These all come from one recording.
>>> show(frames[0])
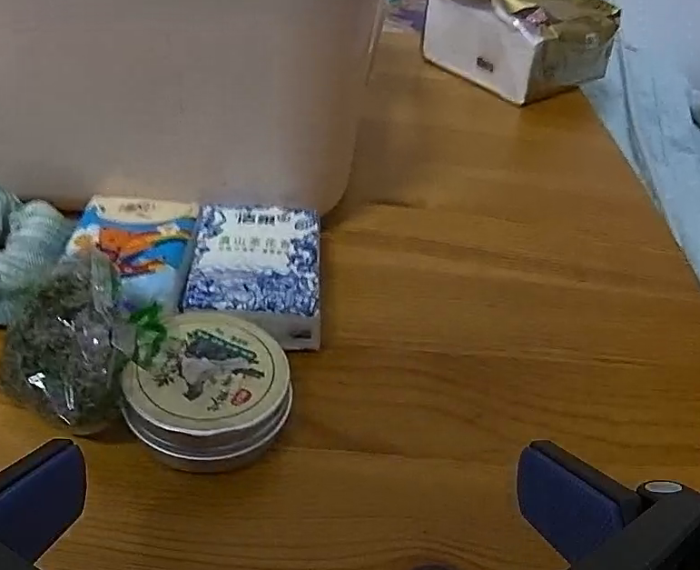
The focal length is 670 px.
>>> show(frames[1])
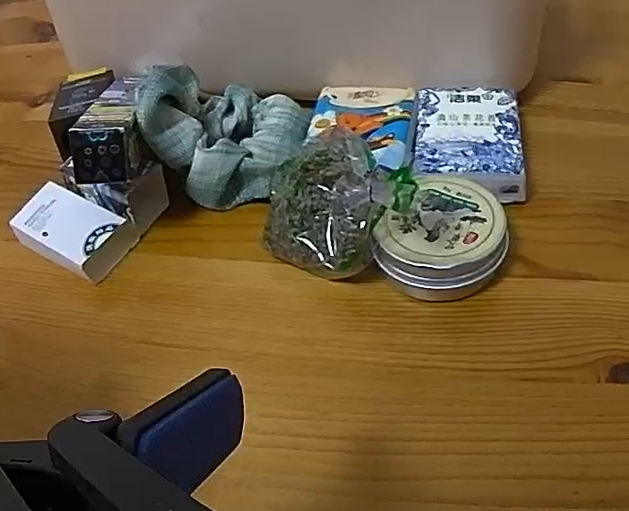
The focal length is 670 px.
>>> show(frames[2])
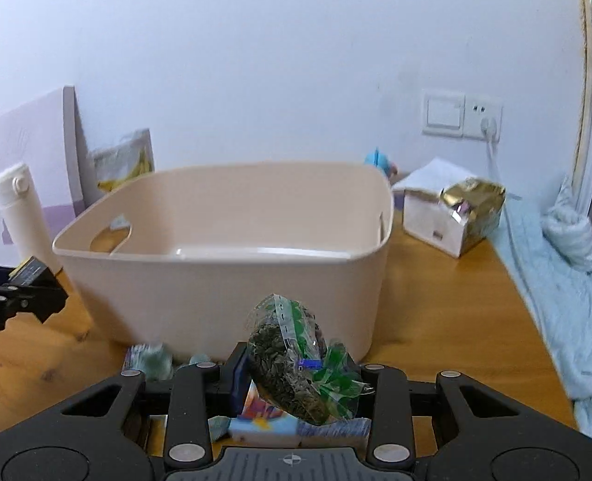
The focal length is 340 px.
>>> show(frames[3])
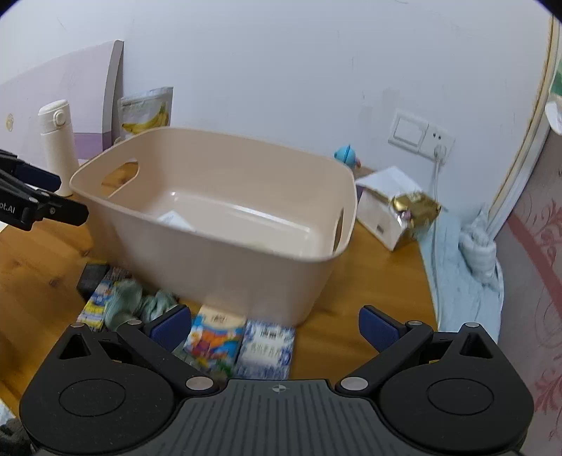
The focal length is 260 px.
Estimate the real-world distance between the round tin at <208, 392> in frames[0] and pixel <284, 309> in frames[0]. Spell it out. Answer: Four centimetres
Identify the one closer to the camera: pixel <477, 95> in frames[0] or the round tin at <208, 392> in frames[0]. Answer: The round tin at <208, 392> in frames[0]
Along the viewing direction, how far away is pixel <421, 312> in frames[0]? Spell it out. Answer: Twenty-seven centimetres
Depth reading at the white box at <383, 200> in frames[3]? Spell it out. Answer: Thirty-nine centimetres
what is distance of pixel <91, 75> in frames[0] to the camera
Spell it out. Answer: Twenty-four centimetres
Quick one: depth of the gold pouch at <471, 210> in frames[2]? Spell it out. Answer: Thirty-nine centimetres
